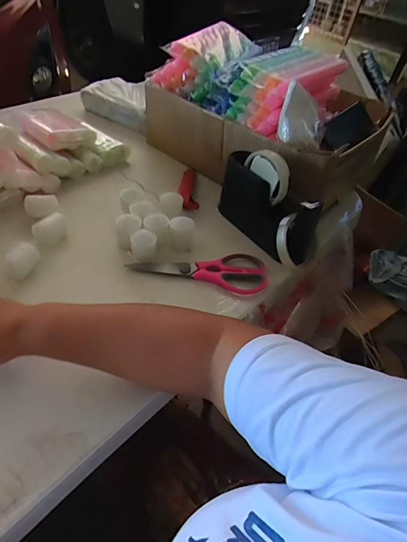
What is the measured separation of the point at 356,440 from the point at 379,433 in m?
0.01

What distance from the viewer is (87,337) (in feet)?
1.17

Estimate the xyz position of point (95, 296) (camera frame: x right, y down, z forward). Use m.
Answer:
(-0.148, 0.035, 0.493)

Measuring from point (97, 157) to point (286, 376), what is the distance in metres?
0.57

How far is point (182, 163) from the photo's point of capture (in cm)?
76.9

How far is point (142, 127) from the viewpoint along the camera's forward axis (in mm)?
818

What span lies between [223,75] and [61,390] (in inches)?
21.02

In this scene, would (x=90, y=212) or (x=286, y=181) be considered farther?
(x=90, y=212)

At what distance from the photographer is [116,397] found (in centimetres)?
38.9

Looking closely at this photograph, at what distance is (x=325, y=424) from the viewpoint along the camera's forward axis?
0.746 ft

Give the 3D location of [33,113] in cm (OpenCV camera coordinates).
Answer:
(-33.5, -31.2, 71.4)

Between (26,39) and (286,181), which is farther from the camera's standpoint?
(26,39)

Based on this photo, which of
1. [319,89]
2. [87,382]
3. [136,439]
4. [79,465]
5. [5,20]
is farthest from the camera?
[5,20]

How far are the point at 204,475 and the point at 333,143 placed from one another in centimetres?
76.3

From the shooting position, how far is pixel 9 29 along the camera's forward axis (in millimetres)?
1083

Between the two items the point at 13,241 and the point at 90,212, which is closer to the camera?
the point at 13,241

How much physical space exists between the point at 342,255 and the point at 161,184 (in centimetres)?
37.7

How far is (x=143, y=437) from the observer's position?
0.49 meters

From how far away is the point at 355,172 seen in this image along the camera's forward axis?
670 millimetres

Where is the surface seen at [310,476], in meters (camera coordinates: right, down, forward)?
(0.067, 0.129, 0.227)

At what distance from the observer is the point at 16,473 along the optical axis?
1.100ft

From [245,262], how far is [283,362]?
275mm

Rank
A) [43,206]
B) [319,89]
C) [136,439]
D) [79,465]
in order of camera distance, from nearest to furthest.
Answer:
1. [79,465]
2. [136,439]
3. [43,206]
4. [319,89]
